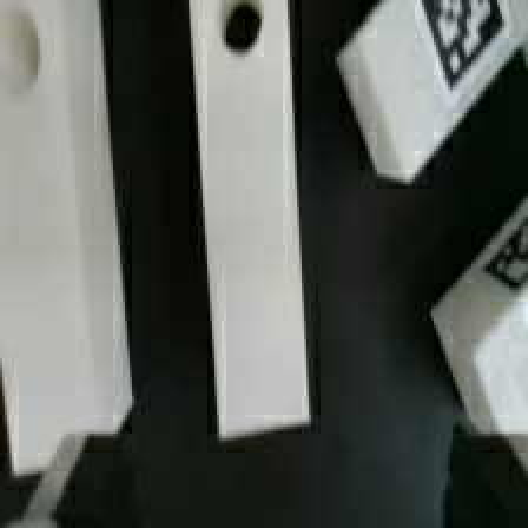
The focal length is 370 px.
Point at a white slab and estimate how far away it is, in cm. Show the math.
Location: (243, 100)
Edge pixels: (207, 219), (298, 213)
Apparent span = √((298 − 207)² + (219 − 213)²) = 91 px
Actual span ≈ 2.9 cm
Distance = focal length × actual span ÷ apparent span = 370 × 2.9 ÷ 91 = 11.8 cm
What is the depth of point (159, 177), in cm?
14.7
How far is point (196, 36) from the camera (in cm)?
11.6
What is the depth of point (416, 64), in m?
0.116
